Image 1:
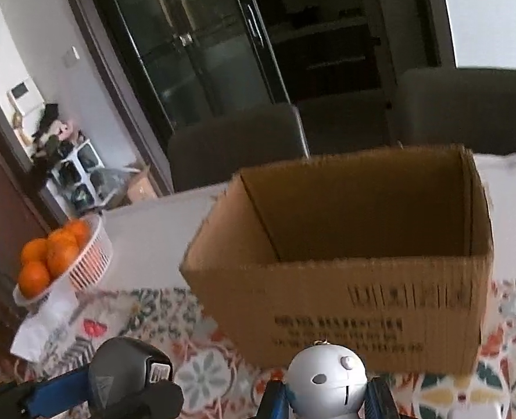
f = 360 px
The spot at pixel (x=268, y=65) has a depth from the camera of 1.51 meters.
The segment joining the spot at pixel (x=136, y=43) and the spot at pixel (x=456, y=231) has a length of 1.80 meters.
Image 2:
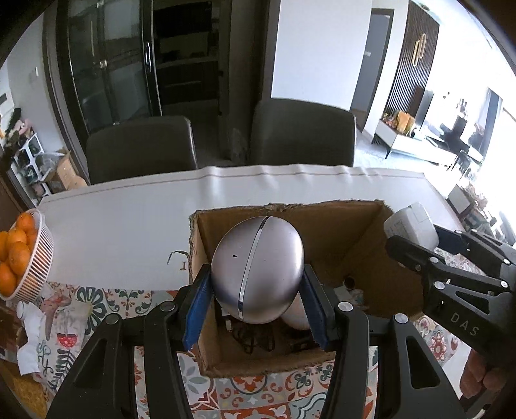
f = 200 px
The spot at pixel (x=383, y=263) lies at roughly 0.22 meters from the camera.
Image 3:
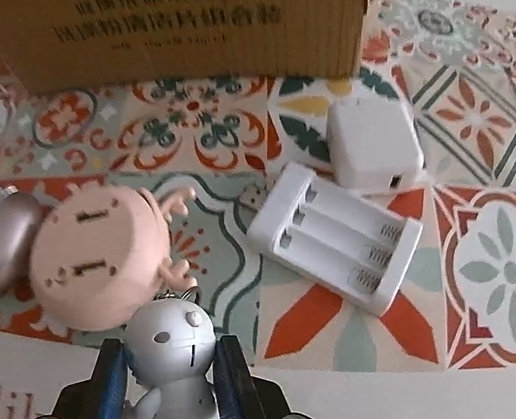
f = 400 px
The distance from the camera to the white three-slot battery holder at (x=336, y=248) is 0.19 meters.
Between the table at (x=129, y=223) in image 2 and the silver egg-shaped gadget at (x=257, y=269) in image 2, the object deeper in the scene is the table.
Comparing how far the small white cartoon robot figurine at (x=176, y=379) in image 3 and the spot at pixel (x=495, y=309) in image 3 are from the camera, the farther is the spot at pixel (x=495, y=309) in image 3.
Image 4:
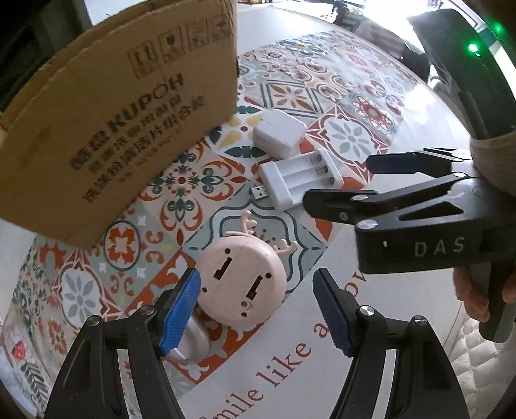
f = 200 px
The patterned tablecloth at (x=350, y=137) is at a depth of 0.23 meters.
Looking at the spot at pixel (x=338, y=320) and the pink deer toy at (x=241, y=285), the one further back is the pink deer toy at (x=241, y=285).
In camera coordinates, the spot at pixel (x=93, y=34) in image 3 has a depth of 0.21 meters.
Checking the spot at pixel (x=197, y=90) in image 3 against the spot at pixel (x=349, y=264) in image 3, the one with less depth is the spot at pixel (x=349, y=264) in image 3.
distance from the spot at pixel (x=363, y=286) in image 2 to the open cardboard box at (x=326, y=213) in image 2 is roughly 0.15 meters
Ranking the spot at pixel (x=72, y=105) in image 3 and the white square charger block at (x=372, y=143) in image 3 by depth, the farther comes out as the spot at pixel (x=72, y=105) in image 3.
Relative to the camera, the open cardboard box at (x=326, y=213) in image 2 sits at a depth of 0.21 meters.
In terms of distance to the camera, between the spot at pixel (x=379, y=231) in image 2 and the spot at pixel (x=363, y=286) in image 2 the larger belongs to the spot at pixel (x=363, y=286) in image 2.
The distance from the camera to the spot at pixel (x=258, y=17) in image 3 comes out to 0.20 meters.
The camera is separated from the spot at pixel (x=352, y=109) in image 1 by 2.93 meters.
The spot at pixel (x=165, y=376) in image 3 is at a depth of 0.10 meters.
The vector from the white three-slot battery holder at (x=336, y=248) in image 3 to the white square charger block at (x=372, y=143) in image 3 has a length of 0.05 meters.
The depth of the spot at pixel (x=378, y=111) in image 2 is 1.98 meters.
